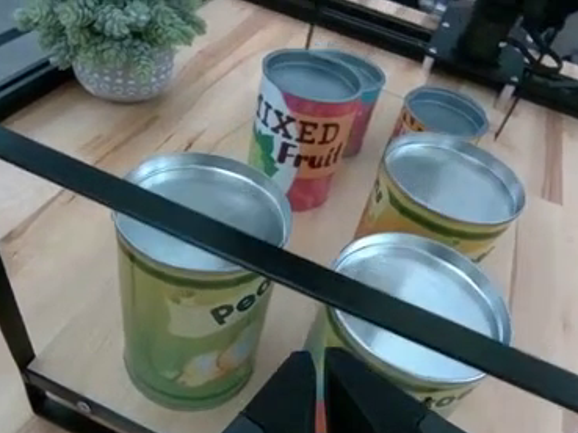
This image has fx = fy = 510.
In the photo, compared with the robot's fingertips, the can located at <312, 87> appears higher.
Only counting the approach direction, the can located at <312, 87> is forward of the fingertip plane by 24.7 centimeters.
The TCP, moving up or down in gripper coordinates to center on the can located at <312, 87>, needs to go 6.2 centimeters up.
